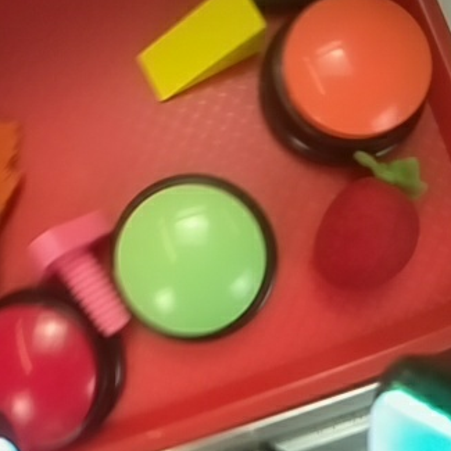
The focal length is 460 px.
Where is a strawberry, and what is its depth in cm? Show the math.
Pixel: (367, 233)
Edge pixels: (361, 289), (375, 160)
Apparent span = sqrt((375 - 361)^2 + (289 - 160)^2) = 130 px
Physical span ≈ 6.2 cm
Depth = focal length * physical span / apparent span = 460 * 6.2 / 130 = 21.9 cm
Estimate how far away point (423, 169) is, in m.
0.24
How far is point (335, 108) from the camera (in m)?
0.21
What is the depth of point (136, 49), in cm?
25.0
